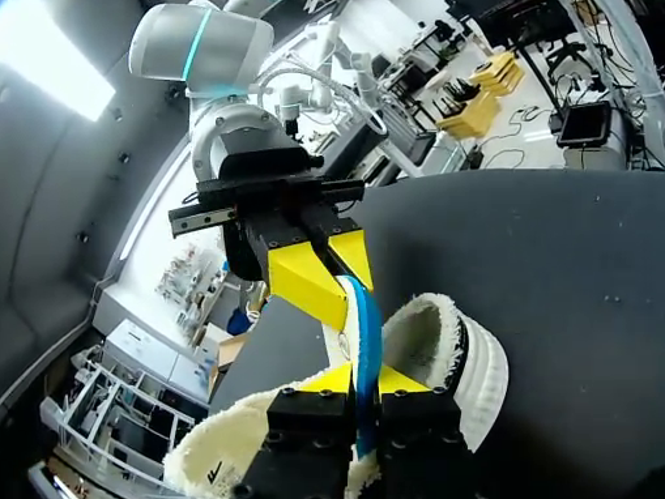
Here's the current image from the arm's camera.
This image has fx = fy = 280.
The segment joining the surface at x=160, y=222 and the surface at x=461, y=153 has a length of 4.63 metres.
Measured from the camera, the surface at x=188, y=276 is 4.47 metres away.
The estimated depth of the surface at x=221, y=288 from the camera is 4.35 metres.
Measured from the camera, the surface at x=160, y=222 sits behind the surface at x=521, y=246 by 3.99 metres.
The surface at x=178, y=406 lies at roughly 2.81 metres from the camera.
